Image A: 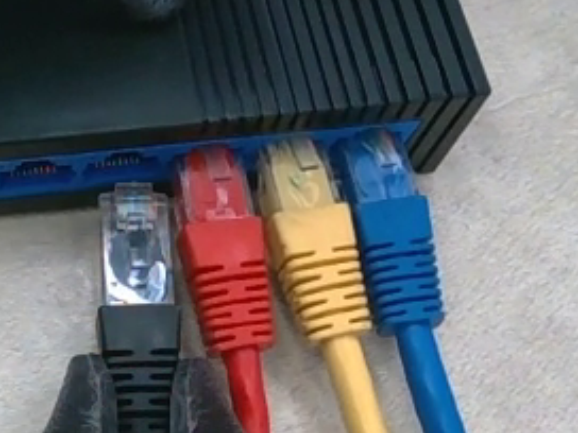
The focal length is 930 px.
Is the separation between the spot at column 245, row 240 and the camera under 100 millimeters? No
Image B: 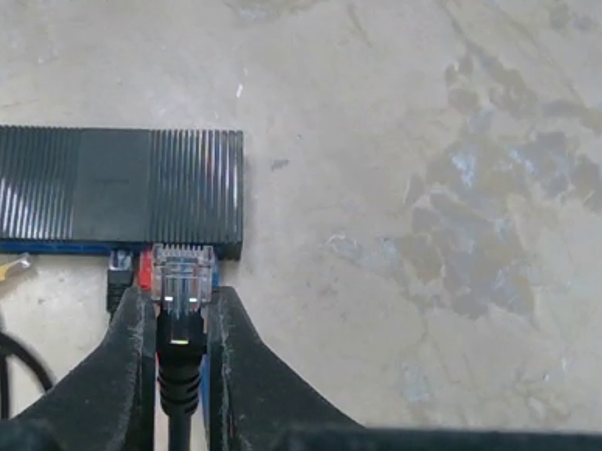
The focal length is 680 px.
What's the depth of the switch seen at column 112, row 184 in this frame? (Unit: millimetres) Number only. 347
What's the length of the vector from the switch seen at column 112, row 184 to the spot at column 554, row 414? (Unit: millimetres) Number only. 259
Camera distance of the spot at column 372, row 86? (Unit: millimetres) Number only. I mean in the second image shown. 424
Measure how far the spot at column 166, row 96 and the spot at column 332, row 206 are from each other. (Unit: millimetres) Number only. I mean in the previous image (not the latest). 33
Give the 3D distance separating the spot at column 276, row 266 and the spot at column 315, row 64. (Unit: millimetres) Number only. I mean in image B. 133
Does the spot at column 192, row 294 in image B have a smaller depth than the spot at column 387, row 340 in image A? Yes
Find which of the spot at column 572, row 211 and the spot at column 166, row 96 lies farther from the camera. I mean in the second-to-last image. spot at column 572, row 211
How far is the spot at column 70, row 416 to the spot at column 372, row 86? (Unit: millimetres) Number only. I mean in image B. 371
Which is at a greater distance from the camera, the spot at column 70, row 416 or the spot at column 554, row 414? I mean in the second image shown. spot at column 554, row 414
